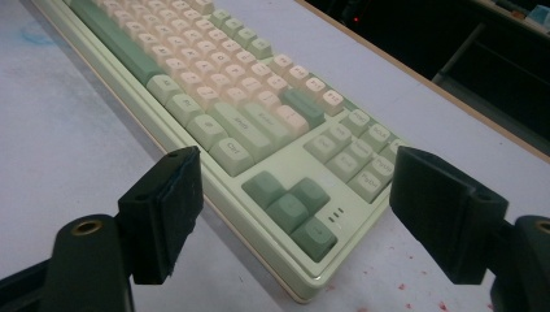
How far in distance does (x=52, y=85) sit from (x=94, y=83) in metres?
0.025

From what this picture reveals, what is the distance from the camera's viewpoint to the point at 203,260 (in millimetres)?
146

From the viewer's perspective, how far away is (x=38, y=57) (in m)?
0.210

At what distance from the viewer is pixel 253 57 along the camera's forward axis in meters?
0.238

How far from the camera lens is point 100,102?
0.651ft

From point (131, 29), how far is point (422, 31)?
170.6 cm

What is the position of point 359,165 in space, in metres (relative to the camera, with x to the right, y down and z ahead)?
(0.058, 0.007, 0.192)

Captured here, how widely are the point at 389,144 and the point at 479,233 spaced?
14.5 centimetres

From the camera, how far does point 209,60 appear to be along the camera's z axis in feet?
0.749

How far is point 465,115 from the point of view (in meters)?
0.390

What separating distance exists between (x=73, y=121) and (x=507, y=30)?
4.069ft

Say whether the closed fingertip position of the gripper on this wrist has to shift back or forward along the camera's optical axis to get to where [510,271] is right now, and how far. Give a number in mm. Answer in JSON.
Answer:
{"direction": "back", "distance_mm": 50}

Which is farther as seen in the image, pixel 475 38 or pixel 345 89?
pixel 475 38

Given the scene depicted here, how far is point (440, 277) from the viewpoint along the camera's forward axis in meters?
0.186

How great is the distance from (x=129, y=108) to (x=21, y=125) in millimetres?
59

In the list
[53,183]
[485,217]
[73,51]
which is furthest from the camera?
[73,51]

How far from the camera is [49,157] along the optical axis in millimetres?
158

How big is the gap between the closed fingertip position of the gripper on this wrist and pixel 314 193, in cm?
5.4

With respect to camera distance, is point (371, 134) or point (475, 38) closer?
point (371, 134)

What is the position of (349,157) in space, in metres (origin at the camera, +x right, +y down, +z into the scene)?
(0.050, 0.001, 0.189)

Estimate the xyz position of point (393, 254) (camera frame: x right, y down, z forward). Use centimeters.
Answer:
(8.0, 6.6, 18.8)

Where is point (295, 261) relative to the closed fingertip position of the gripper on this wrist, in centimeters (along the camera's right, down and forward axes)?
(0.1, 4.6, 2.7)

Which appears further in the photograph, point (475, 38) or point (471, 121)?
point (475, 38)

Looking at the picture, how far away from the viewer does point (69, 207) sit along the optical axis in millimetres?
143

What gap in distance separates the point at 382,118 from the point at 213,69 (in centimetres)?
19.2

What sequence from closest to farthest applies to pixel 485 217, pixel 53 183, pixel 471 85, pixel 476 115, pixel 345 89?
pixel 485 217 → pixel 53 183 → pixel 345 89 → pixel 476 115 → pixel 471 85

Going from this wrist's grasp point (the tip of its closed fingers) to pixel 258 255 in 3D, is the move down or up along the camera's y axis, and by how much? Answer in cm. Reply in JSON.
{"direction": "down", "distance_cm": 4.7}
